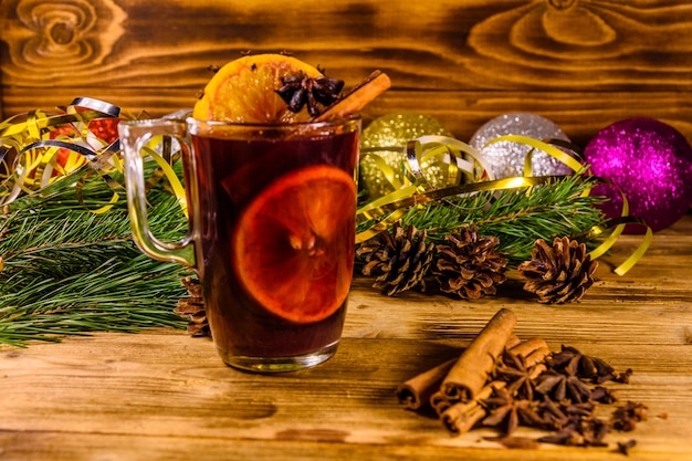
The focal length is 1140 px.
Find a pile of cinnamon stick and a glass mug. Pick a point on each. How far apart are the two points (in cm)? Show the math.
Pile of cinnamon stick: pixel (522, 395), depth: about 52.4 cm
Glass mug: pixel (261, 231), depth: about 53.0 cm
Gap across the image: about 14.1 cm
Depth gap = 53.0 - 52.4 = 0.6 cm
Distance = sqrt(gap across the image^2 + depth gap^2) = sqrt(14.1^2 + 0.6^2) = 14.1 cm
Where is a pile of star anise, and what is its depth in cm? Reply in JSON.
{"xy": [559, 399], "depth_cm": 51.8}
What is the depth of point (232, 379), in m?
0.55
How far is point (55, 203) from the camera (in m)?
0.69
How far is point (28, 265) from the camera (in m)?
0.65
